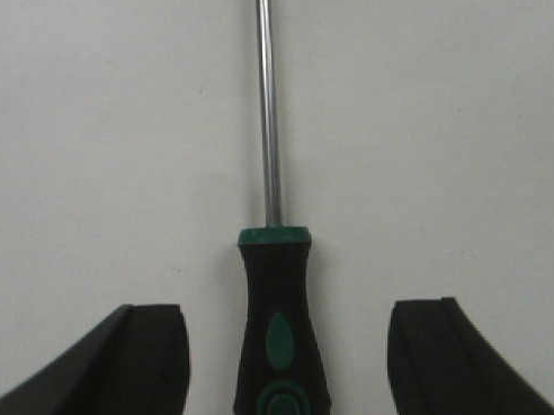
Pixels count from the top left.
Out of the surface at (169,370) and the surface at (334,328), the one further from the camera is the surface at (334,328).
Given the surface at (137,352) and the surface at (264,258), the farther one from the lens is the surface at (264,258).
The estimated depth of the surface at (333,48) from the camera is 211 mm.
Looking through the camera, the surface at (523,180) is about 211 mm away.
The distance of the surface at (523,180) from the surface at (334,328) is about 91 mm.
